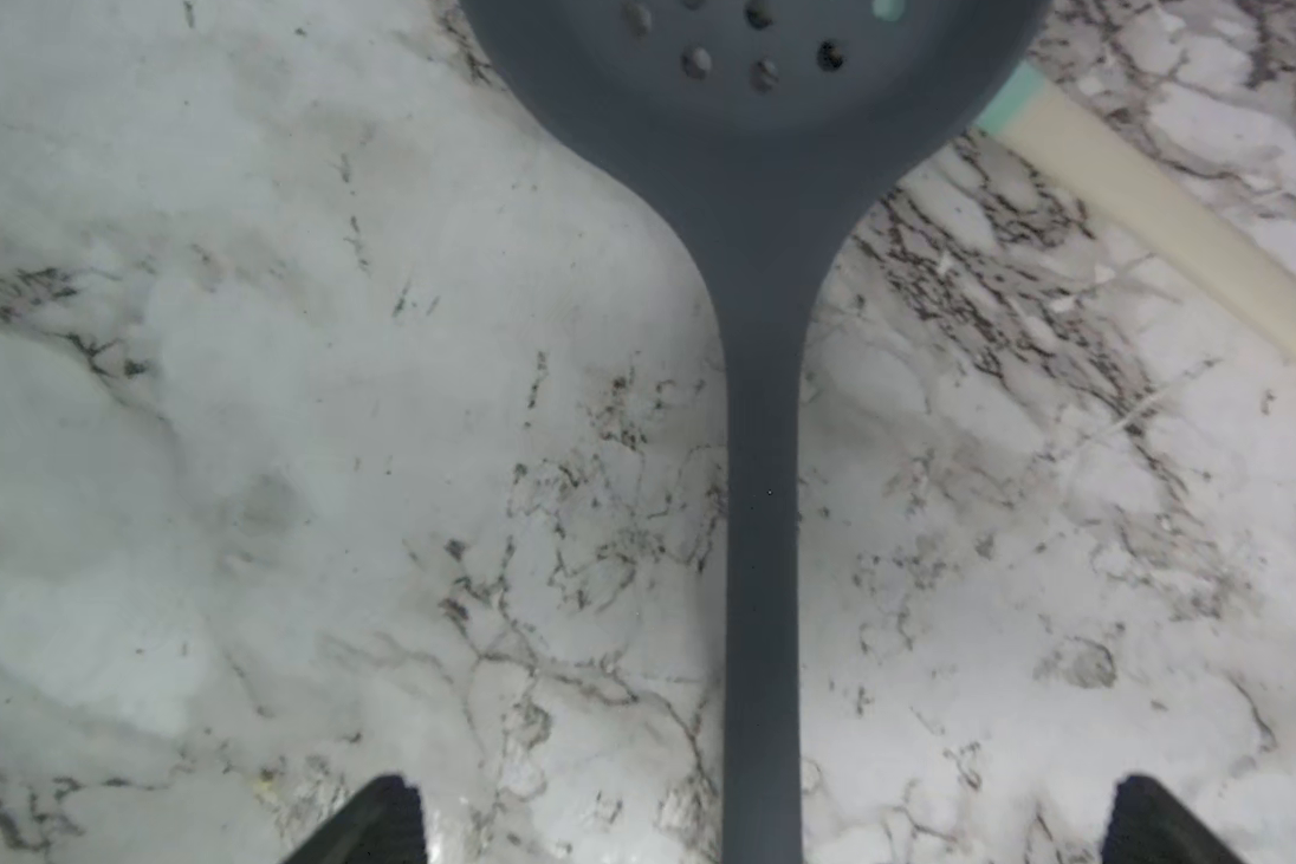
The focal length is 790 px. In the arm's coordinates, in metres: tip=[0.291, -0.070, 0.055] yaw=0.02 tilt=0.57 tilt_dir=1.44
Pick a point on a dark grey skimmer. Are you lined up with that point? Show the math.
Dark grey skimmer: pixel (763, 329)
Where the gripper would land: (730, 717)
Error right in the image ≈ 0.005 m
Error up in the image ≈ 0.060 m
Image right, in the arm's axes = (cos(yaw), sin(yaw)) = (cos(0.02), sin(0.02)) = (1.000, 0.020)
Image up, in the arm's axes = (-sin(yaw), cos(yaw)) = (-0.020, 1.000)
Move = error right × image right + error up × image up = 0.005 × (1.000, 0.020) + 0.060 × (-0.020, 1.000) = (0.004, 0.060) m
New position = tip + move = (0.291, -0.070) + (0.004, 0.060) = (0.295, -0.010) m
Distance to move = √(0.004² + 0.060²) = 0.060 m
Lined up (within 0.02 m)? 0.060 ≥ 0.02, so no
